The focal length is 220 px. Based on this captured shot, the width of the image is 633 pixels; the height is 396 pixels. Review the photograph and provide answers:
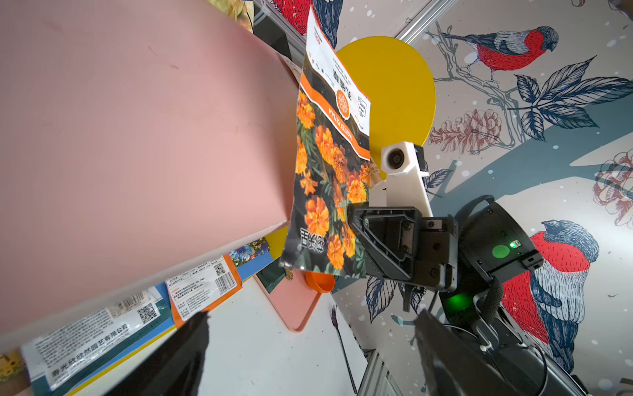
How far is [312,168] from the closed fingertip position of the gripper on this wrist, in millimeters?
79

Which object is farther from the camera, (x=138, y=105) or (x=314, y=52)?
(x=314, y=52)

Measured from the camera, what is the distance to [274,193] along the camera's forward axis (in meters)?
0.112

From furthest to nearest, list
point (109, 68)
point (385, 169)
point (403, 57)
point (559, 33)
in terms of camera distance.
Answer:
point (559, 33) > point (403, 57) > point (385, 169) > point (109, 68)

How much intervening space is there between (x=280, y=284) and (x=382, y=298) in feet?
1.231

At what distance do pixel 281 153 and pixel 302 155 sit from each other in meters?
0.015

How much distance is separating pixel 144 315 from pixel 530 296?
2.727ft

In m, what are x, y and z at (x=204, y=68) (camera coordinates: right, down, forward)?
(-0.061, -0.066, 0.126)

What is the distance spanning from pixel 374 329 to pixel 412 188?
0.721m

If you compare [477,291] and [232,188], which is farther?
[477,291]

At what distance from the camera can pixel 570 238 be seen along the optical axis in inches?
20.92

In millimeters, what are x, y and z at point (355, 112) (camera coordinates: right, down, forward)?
(41, -73, 212)

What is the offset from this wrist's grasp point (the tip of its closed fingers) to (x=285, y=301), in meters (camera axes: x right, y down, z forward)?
(-0.074, 0.222, 0.505)

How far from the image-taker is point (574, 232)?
20.76 inches

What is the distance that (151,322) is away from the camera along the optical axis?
0.256m

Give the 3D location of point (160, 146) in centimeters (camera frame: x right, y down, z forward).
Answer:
(-5.3, -1.6, 7.8)

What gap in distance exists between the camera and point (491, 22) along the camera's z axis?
57.3 cm

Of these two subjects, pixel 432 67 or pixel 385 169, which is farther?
pixel 432 67

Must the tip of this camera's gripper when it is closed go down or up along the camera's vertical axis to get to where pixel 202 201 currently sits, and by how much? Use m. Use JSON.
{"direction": "up", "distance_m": 0.048}

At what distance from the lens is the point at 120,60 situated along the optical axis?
0.279 feet

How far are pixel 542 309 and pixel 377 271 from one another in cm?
66.8

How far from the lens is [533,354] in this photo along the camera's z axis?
0.240 metres

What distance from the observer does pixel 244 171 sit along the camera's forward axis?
0.104m

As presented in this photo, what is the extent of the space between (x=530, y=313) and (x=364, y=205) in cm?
70.6

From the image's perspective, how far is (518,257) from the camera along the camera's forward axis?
0.233 meters

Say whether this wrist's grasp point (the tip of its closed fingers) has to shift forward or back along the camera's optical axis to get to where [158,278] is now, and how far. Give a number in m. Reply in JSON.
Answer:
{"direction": "back", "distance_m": 0.037}

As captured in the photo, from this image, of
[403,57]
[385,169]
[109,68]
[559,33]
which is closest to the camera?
[109,68]
